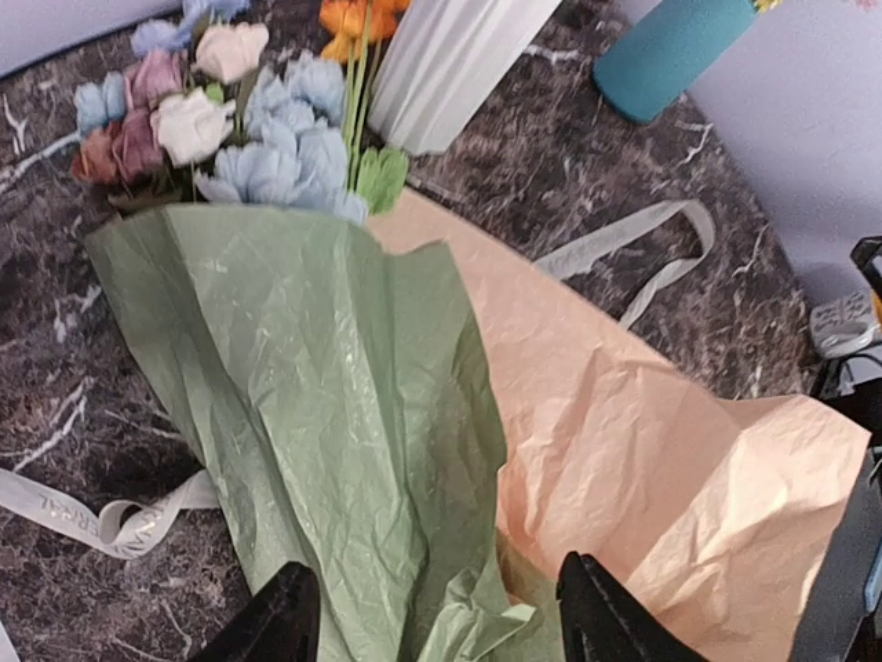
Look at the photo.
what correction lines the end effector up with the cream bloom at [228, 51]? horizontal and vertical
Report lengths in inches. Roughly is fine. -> That's 5 inches to the left and 6 inches up.
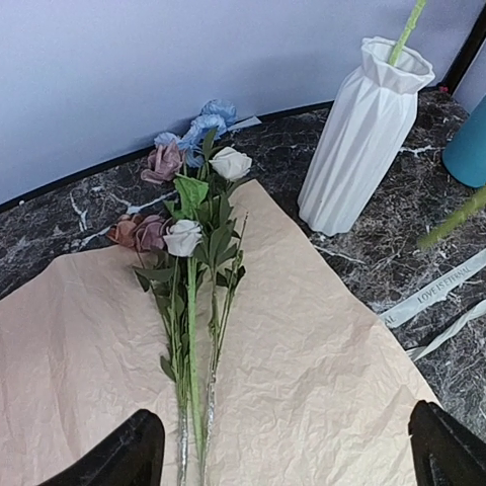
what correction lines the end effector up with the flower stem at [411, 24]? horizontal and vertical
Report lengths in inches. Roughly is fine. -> That's 5 inches to the right and 6 inches up.
